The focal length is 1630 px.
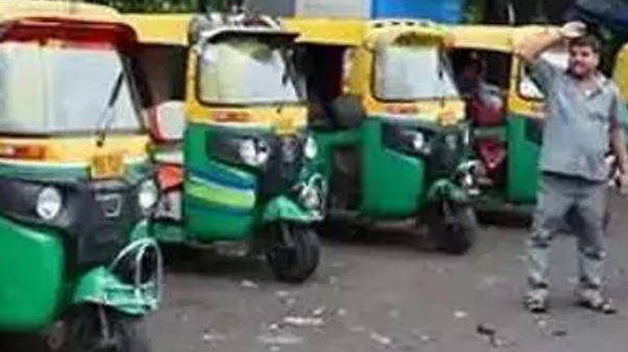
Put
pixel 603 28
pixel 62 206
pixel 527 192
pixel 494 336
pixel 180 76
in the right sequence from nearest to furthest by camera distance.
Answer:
1. pixel 62 206
2. pixel 494 336
3. pixel 180 76
4. pixel 527 192
5. pixel 603 28

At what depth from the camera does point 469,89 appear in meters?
15.1

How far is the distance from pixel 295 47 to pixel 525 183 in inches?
113

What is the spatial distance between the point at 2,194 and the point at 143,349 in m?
1.01

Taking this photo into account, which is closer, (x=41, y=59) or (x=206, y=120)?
(x=41, y=59)

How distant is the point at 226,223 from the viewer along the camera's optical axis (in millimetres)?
11025

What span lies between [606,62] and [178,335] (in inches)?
545

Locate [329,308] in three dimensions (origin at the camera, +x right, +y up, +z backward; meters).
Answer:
(0.10, -0.84, -10.40)

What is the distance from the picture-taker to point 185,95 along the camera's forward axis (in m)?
11.2

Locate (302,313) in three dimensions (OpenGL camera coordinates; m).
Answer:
(-0.07, -0.86, -10.17)

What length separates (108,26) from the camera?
796cm

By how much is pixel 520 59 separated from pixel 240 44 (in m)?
2.95

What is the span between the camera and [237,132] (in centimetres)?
1097

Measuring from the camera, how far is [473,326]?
10.0 metres

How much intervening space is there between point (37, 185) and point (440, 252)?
6013 millimetres

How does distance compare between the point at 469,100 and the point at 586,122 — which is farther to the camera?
the point at 469,100

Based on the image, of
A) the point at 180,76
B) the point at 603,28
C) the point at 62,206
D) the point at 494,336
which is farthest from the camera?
the point at 603,28

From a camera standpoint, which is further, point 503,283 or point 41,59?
point 503,283

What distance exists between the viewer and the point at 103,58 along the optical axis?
7985mm

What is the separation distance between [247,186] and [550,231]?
2030mm

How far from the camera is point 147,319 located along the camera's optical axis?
9317 mm

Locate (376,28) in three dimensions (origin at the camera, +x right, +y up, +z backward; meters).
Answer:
(0.48, 1.15, -12.77)

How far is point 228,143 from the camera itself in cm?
1097
